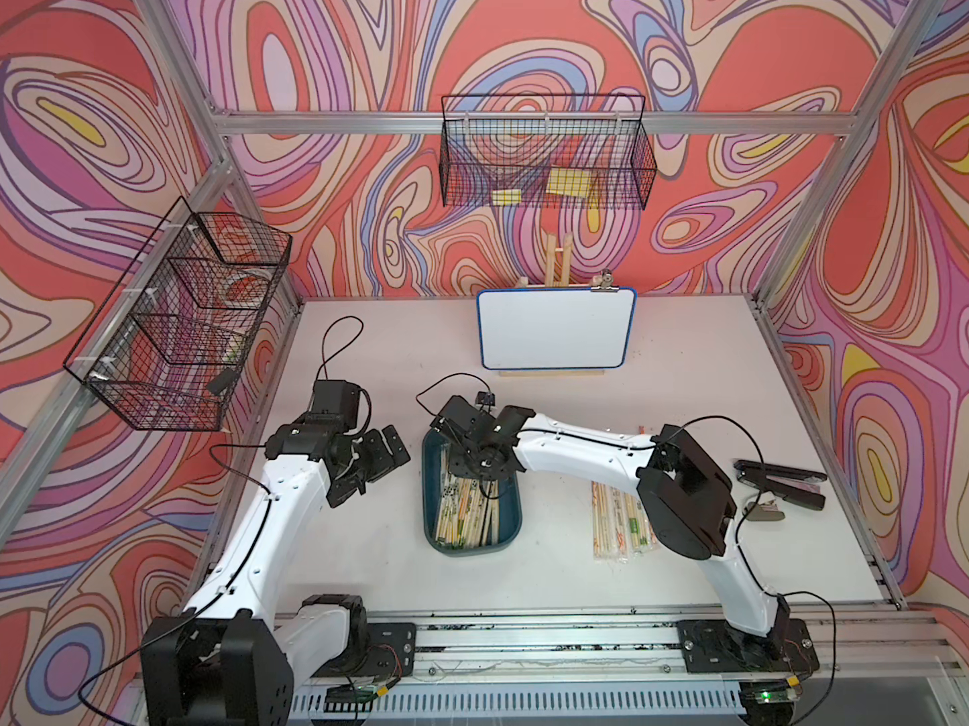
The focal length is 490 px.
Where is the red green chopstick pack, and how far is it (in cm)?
(601, 497), 90.2 cm
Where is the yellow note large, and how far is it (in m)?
(561, 181), 0.911 m
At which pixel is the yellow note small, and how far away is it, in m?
(512, 197), 0.843 m
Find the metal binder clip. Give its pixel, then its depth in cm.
(604, 282), 88.5 cm
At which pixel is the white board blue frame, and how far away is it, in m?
(540, 328), 0.964 m
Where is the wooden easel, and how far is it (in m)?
(562, 280), 0.913 m
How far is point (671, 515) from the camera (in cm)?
50.4
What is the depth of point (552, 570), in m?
0.834
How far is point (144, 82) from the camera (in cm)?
77.0
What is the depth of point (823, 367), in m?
1.039
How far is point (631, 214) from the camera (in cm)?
109.6
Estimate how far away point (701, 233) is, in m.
1.133
